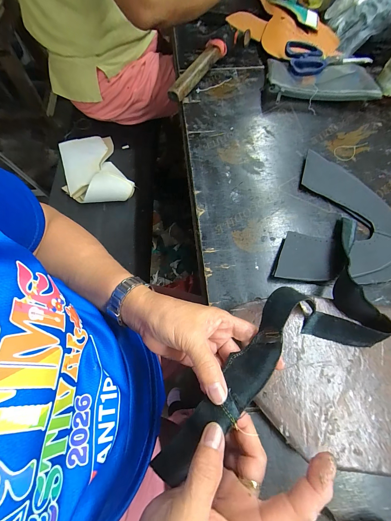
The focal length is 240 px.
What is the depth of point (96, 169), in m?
0.61
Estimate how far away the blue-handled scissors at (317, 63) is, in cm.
46.7
